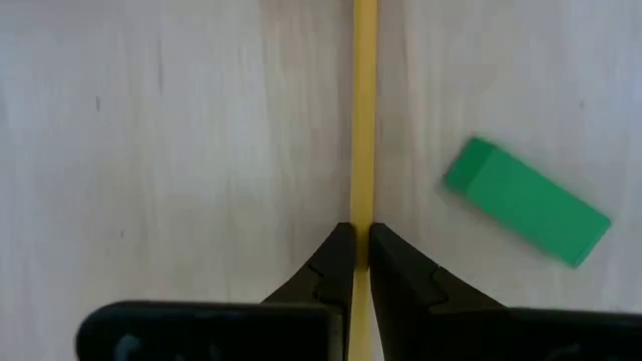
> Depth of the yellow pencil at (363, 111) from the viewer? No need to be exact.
10 centimetres.
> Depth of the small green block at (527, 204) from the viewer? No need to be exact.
10 centimetres.
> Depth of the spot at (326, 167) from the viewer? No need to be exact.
11 centimetres.
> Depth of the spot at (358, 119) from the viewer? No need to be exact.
10 centimetres.
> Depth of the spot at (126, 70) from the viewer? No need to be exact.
11 centimetres.
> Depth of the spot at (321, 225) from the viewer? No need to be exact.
11 centimetres.
